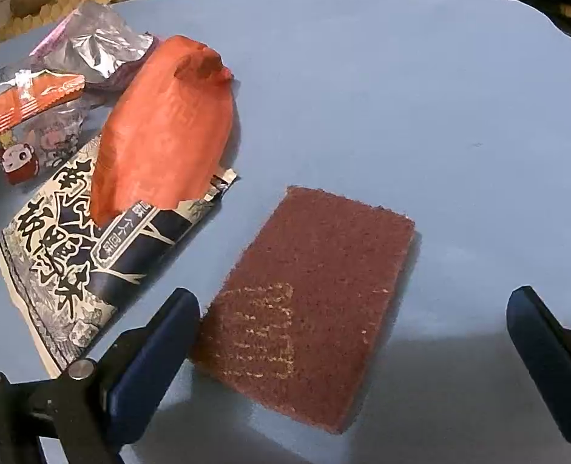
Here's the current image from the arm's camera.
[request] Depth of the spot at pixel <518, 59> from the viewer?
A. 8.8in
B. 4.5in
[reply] A.
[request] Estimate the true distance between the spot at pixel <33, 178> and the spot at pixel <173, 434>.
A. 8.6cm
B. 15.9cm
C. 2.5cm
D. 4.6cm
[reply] B.
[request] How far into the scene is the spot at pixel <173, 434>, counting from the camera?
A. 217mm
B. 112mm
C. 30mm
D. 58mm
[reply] B.
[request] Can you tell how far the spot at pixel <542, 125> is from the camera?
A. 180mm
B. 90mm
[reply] A.
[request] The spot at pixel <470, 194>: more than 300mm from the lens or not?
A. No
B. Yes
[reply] A.
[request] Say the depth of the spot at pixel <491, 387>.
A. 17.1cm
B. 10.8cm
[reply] B.
